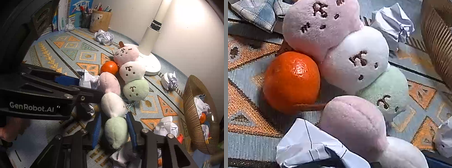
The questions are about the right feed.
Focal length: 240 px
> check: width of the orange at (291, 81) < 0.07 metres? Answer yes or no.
yes
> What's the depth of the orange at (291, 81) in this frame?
0.137 metres
